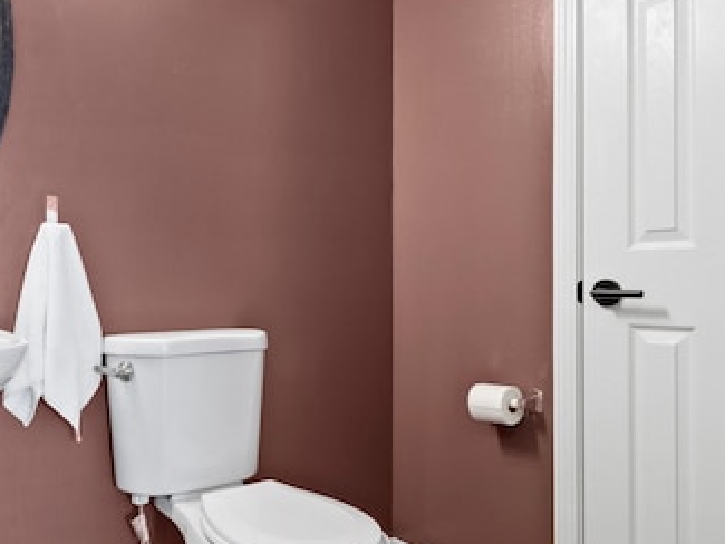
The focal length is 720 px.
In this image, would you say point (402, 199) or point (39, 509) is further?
point (402, 199)

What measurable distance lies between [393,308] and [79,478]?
117 cm

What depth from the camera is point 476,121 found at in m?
2.22

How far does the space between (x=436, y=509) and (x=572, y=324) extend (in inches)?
29.6

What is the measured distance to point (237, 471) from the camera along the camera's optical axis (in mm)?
1778

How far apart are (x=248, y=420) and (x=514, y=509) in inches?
31.6

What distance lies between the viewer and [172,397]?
1.67 meters

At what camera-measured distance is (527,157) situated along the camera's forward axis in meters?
2.09

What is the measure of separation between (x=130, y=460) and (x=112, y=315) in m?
0.37

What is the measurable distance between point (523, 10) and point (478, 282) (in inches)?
30.4

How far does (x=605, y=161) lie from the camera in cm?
192

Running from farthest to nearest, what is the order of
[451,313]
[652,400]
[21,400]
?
[451,313] → [652,400] → [21,400]

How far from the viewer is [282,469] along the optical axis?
213cm

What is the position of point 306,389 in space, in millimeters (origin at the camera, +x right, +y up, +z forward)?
(-179, -360, 2217)

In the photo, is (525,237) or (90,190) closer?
(90,190)

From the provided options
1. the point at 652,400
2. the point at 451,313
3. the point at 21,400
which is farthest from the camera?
the point at 451,313

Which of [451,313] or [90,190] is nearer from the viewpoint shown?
[90,190]

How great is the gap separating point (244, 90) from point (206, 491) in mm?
1125

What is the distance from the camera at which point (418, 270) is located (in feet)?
7.83

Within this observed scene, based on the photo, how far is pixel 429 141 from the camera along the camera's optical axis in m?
2.36

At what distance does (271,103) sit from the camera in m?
2.14

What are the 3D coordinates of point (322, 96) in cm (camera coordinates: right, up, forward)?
(-13, 55, 228)

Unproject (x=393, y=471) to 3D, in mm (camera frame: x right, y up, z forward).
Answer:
(91, -660, 2439)
